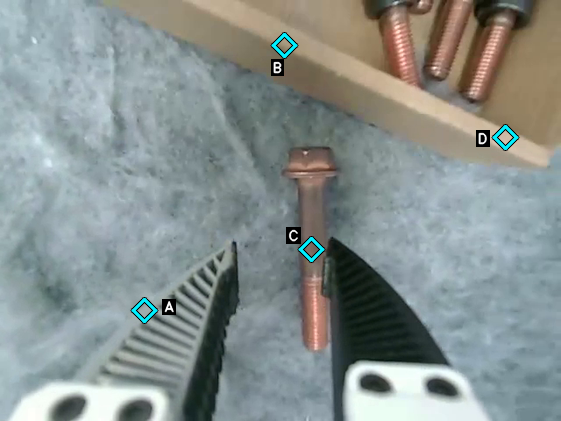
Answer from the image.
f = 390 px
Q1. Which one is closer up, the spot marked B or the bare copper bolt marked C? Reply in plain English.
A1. Pretty sure it's the spot marked B.

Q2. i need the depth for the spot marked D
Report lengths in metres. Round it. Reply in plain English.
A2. I'd say 0.12m.

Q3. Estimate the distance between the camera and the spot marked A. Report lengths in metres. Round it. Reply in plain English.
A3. Roughly 0.10m from the viewpoint.

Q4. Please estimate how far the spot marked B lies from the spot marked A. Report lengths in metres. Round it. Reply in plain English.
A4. About 0.08m apart.

